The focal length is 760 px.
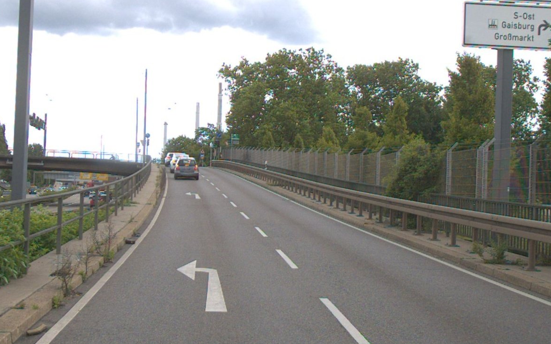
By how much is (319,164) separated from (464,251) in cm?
2418

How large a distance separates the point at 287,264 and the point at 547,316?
17.4 ft

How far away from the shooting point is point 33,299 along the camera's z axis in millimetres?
8477

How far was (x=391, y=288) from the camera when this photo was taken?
36.3 feet

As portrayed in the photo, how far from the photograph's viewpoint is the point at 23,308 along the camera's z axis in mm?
7864

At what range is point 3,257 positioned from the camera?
372 inches

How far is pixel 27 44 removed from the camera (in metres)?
16.8

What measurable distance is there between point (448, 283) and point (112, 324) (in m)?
5.90

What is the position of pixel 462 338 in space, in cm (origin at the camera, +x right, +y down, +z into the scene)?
(188, 160, 773)

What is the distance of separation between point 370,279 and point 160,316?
4.59 metres

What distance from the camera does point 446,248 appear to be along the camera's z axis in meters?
16.2

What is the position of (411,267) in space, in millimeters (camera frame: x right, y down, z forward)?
(2443, 1626, 13747)

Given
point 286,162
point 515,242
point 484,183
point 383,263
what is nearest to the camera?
point 383,263

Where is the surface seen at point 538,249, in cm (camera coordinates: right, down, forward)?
(481, 136, 1414)

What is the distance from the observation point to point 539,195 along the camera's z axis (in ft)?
48.7

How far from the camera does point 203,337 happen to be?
741 cm

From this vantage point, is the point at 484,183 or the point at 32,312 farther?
the point at 484,183

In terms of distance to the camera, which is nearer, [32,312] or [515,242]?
[32,312]

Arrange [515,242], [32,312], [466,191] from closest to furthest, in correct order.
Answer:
[32,312], [515,242], [466,191]

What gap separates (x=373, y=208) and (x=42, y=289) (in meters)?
16.8

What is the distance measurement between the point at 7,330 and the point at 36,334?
1.25 ft

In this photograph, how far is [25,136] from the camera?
656 inches

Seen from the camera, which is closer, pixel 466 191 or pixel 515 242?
pixel 515 242
